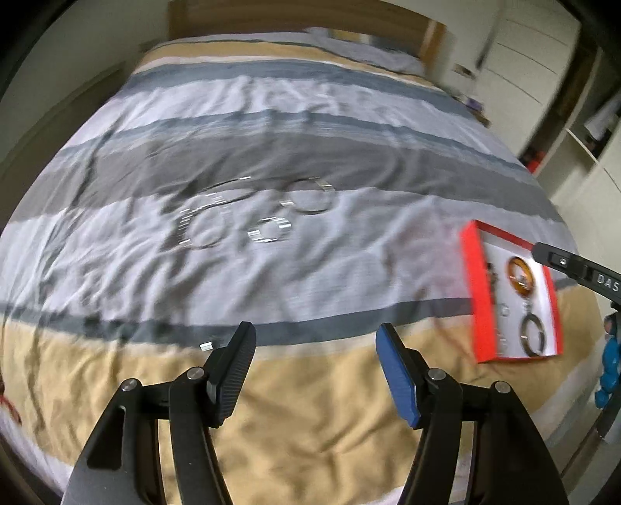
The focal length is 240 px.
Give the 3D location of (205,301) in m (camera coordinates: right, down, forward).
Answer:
(-0.110, 0.036, 0.220)

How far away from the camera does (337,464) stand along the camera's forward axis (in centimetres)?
15.2

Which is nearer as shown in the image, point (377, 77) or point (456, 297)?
point (456, 297)

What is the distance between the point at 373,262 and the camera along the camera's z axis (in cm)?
26.9

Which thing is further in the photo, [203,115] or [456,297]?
[203,115]

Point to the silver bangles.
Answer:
(269, 230)

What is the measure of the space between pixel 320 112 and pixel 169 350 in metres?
0.53

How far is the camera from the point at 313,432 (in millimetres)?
169

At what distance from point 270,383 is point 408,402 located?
15.4 cm

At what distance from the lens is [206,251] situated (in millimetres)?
246

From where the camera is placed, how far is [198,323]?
209mm

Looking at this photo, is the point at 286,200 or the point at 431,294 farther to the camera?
the point at 286,200

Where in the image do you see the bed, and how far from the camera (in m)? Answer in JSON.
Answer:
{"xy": [272, 117], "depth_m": 0.420}

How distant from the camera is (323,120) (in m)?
0.44

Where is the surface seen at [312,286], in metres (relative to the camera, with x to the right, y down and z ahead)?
(-0.003, 0.022, 0.246)

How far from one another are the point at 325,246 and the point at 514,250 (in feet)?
1.17

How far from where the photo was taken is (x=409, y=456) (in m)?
0.16

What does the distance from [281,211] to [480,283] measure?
27.6cm

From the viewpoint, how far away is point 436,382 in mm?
67
